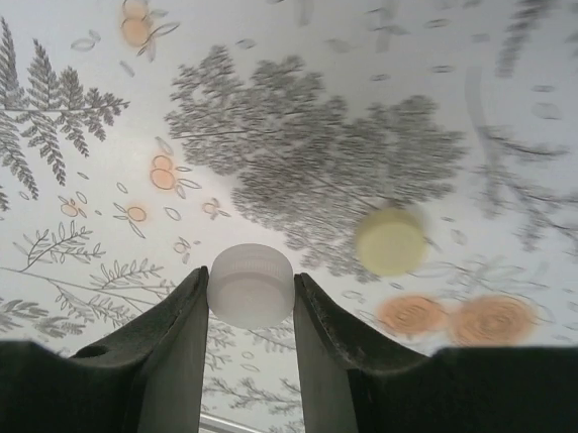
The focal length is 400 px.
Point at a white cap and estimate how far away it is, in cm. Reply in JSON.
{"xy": [252, 280], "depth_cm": 13.2}
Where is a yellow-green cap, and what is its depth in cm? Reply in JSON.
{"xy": [391, 242], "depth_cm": 17.1}
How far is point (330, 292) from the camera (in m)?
0.202
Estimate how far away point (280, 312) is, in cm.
13.8
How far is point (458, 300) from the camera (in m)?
0.196
